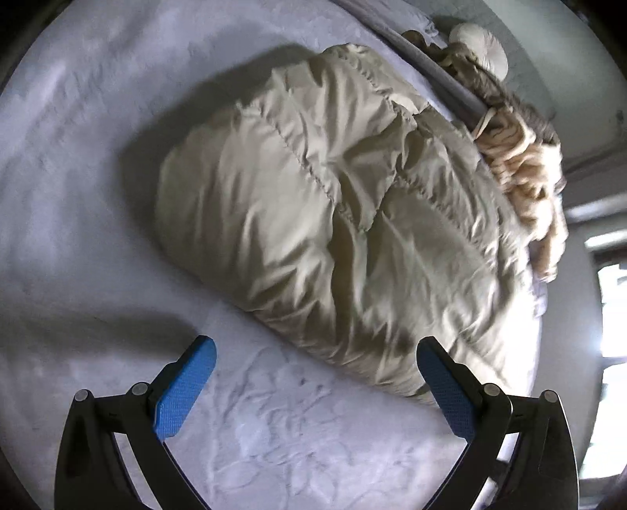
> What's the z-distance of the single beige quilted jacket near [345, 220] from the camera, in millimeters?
133 mm
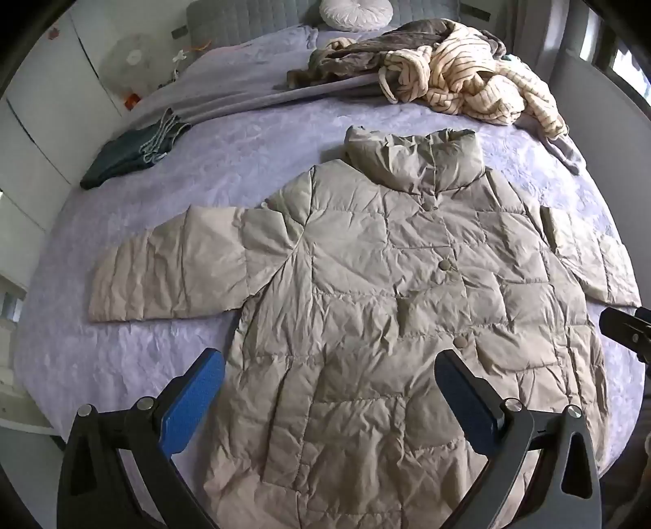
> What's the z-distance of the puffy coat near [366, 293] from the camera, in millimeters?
284 mm
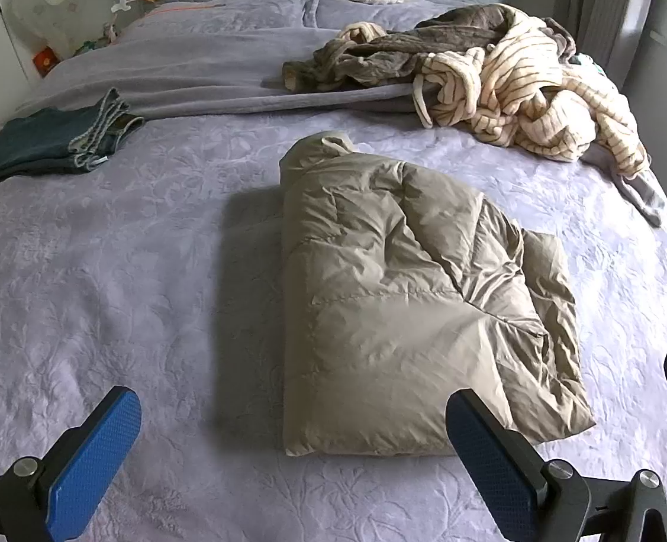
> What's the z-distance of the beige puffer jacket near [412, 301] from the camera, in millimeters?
291 mm
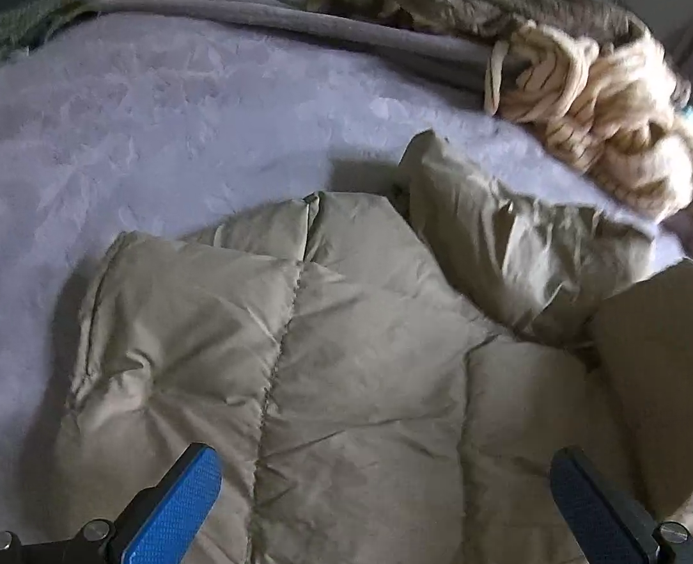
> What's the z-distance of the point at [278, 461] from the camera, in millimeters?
146 mm
